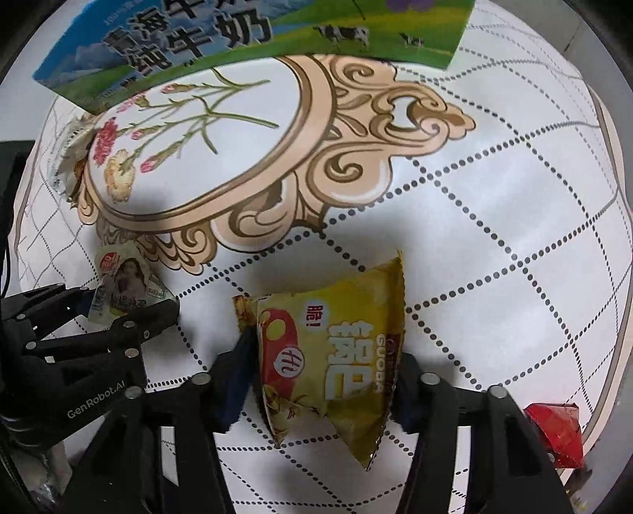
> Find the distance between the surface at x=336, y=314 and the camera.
~0.092 metres
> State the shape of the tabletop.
The tabletop is round.
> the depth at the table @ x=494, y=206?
~0.094 metres
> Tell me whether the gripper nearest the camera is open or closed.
Open, around a packet
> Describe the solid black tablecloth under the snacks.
The tablecloth is not solid black; it is white with dotted lines and a brown and floral design.
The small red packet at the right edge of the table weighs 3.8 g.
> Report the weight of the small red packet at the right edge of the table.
The small red packet weighs 3.8 g.
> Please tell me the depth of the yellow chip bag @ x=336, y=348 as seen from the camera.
~0.090 metres
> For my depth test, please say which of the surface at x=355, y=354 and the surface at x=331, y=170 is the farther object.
the surface at x=331, y=170
